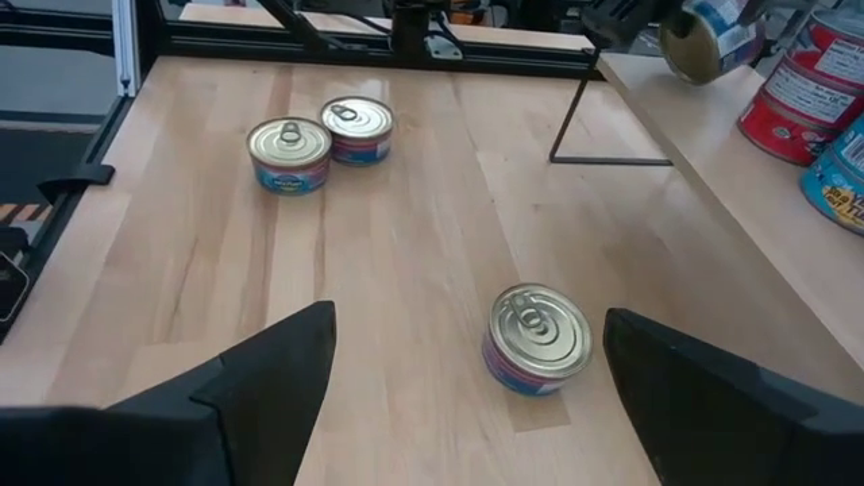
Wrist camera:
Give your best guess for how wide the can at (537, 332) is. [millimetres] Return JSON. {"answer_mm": 79}
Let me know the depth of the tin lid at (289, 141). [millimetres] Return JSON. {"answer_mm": 459}
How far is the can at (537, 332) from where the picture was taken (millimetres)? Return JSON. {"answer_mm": 345}
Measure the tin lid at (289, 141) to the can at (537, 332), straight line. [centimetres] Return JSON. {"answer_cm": 31.7}
